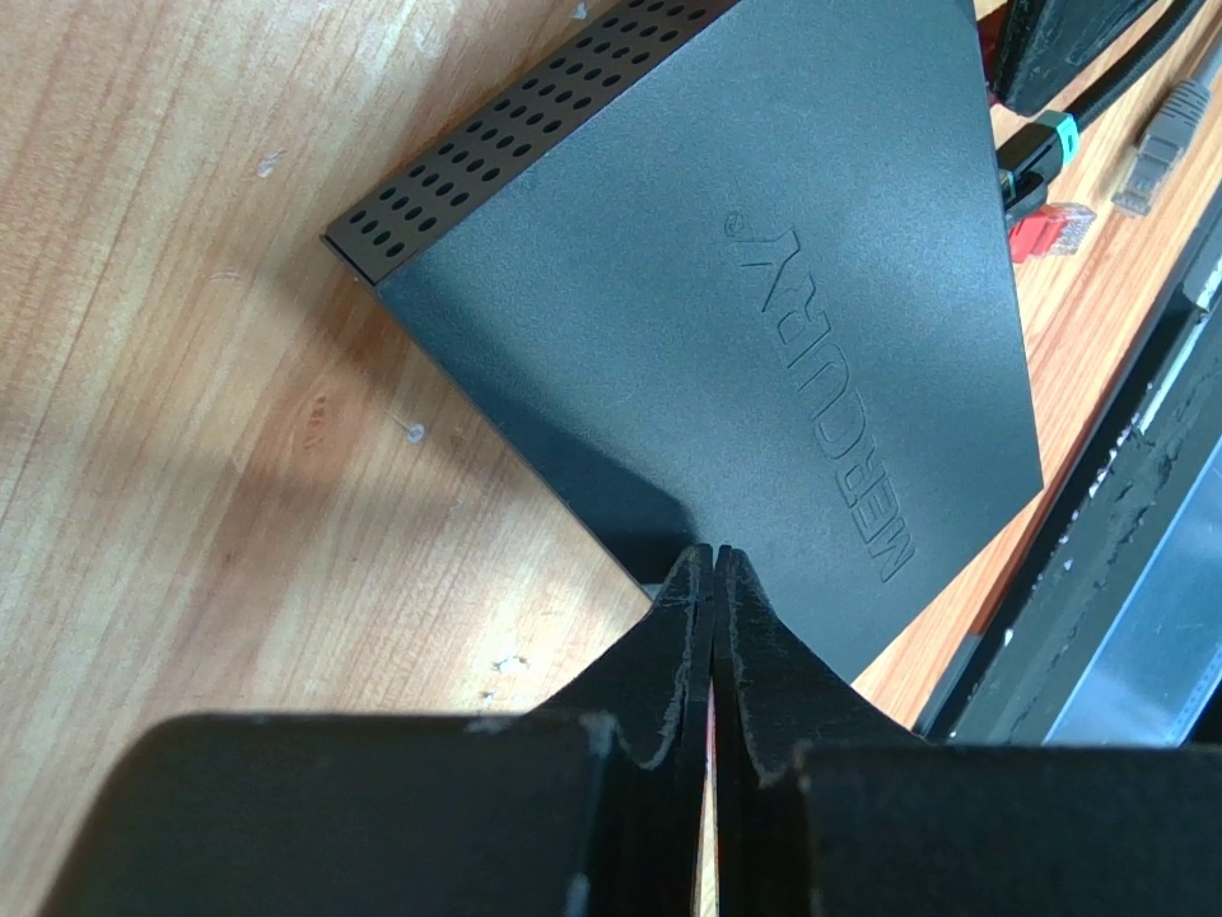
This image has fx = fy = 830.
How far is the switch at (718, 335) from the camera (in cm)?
13.7
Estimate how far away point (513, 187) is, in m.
0.100
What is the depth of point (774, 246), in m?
0.127
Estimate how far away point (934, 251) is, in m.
0.149
